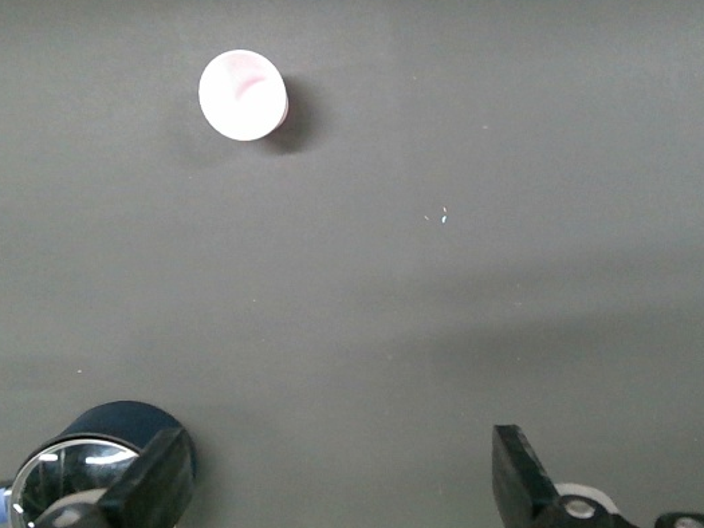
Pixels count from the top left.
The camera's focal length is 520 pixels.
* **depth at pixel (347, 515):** 25.0 inches
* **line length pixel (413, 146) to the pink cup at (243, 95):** 7.0 inches
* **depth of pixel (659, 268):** 22.0 inches
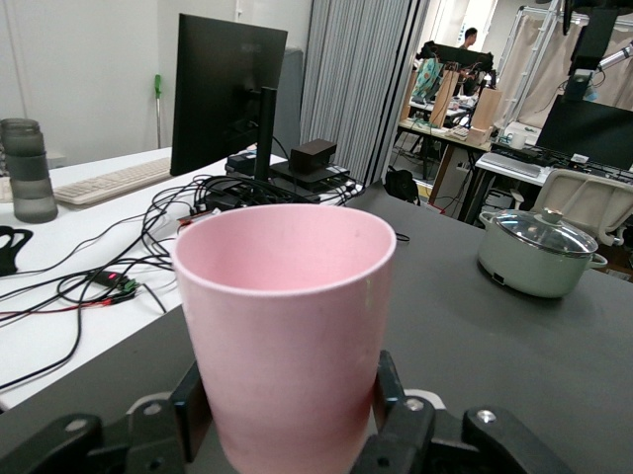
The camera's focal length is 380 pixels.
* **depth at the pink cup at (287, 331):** 3.7 inches
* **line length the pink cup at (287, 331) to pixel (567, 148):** 106.7 inches
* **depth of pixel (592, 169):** 86.1 inches
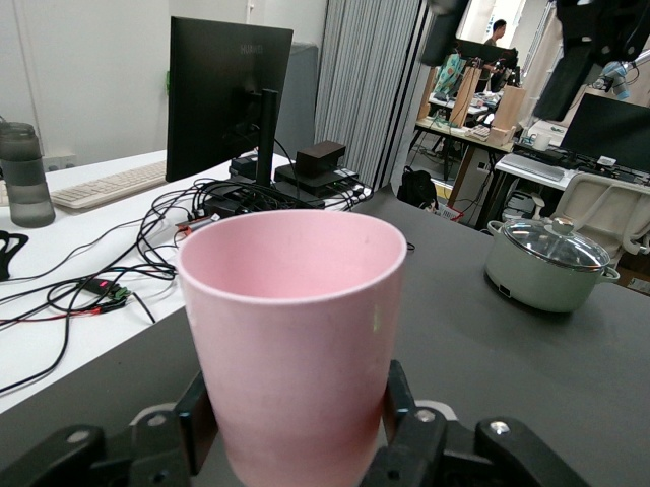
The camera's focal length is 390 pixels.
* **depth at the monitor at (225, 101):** 35.4 inches
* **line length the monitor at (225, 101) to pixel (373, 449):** 35.3 inches
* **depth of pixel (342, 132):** 100.3 inches
